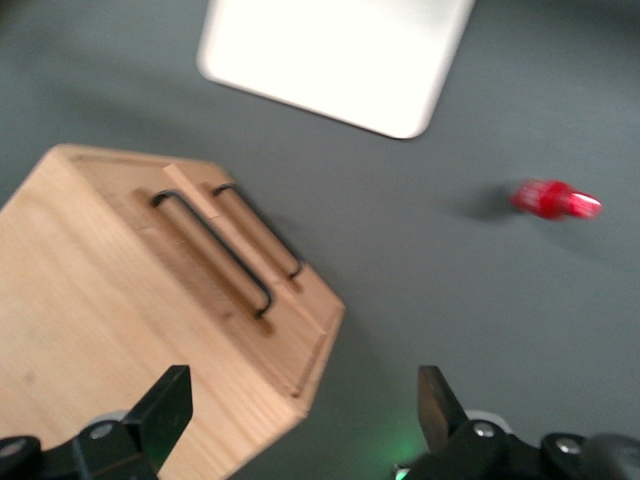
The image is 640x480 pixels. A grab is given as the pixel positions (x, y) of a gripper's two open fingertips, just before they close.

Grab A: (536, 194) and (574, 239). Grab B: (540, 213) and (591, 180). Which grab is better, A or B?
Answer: B

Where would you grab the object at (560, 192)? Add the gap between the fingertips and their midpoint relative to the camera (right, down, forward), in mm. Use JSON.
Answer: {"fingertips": [[561, 223], [571, 180]], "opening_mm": 51, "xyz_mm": [285, -45, 451]}

